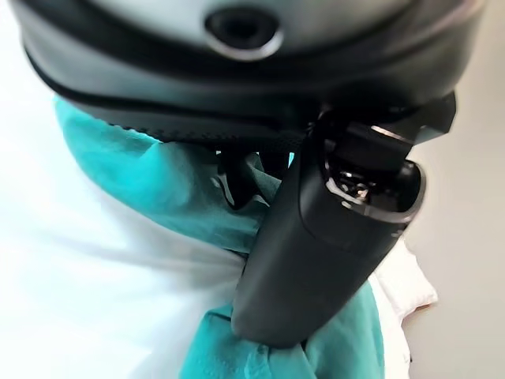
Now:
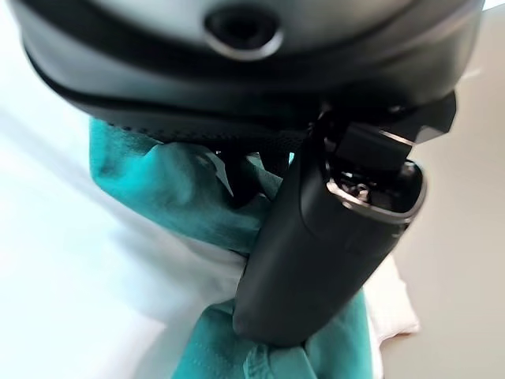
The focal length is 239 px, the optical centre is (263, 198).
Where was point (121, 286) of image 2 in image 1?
[120, 354]
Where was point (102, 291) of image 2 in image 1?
[100, 365]
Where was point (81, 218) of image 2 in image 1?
[60, 285]
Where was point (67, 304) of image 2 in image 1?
out of view
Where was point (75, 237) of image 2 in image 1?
[56, 309]
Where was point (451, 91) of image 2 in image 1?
on the gripper
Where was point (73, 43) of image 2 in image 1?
on the gripper
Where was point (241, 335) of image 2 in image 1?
on the gripper
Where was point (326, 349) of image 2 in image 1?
moved
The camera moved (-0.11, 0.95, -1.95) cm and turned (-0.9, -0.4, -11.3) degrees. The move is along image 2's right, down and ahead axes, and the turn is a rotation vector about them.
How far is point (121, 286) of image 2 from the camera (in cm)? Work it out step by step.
In image 1: (120, 354)
Lens distortion: small
Without the rotation = (120, 354) rotated by (0.9, 0.4, 11.3) degrees = (97, 318)
Disparity in y = 318 - 286 = 32 px
Pixels from centre = 318 - 198 = 120 px
Depth = (focal length * move down - pixels from centre * move ahead) / disparity = (239 * 0.95 - 120 * (-1.95)) / 32 = (227.05 - (-234)) / 32 = 461.05 / 32 = 14.4 cm
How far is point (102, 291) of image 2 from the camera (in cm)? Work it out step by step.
In image 1: (100, 365)
Lens distortion: small
Without the rotation = (100, 365) rotated by (0.9, 0.4, 11.3) degrees = (75, 324)
Disparity in y = 324 - 291 = 33 px
Pixels from centre = 324 - 198 = 126 px
Depth = (focal length * move down - pixels from centre * move ahead) / disparity = (239 * 0.95 - 126 * (-1.95)) / 33 = (227.05 - (-245.7)) / 33 = 472.75 / 33 = 14.3 cm
